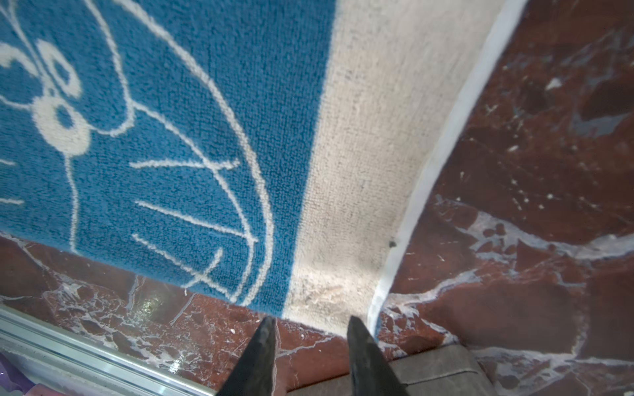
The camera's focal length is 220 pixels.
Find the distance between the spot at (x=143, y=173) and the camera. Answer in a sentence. The spot at (x=143, y=173) appears at a camera distance of 112 millimeters.
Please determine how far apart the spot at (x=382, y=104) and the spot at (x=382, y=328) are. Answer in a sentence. The spot at (x=382, y=104) and the spot at (x=382, y=328) sit about 136 millimeters from each other.
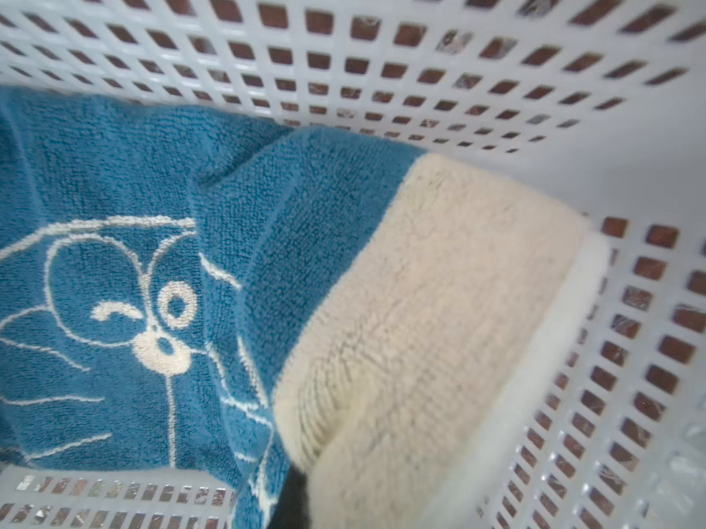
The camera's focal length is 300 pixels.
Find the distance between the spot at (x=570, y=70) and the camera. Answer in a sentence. The spot at (x=570, y=70) appears at a camera distance of 93 millimeters.
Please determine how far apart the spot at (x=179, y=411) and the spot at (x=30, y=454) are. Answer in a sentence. The spot at (x=179, y=411) and the spot at (x=30, y=454) sit about 91 millimeters from each other.
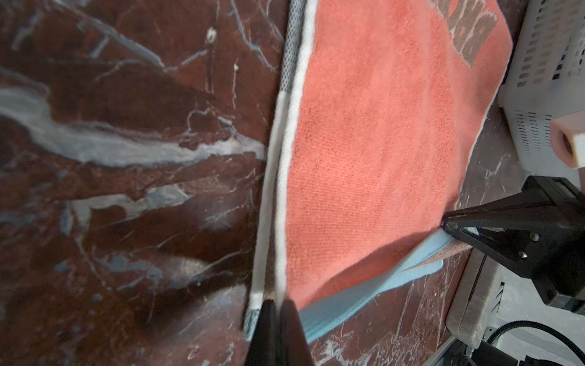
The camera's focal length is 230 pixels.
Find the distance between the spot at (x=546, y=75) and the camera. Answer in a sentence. The spot at (x=546, y=75) appears at a camera distance of 284 millimeters.
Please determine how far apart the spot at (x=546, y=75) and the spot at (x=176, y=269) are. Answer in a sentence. The spot at (x=546, y=75) and the spot at (x=176, y=269) sit about 420 millimeters from each other.
